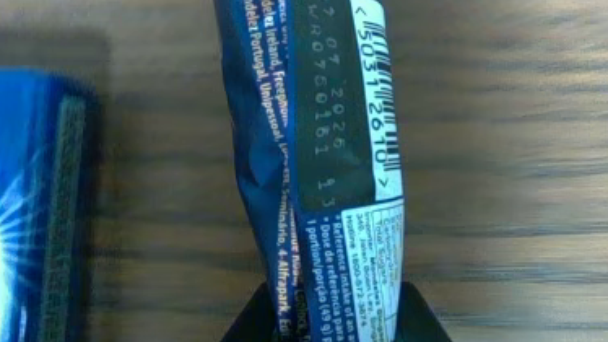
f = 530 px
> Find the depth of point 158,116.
Approximately 10.7 cm
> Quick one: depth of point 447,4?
Approximately 10.5 cm
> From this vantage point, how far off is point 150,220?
Approximately 10.8 cm
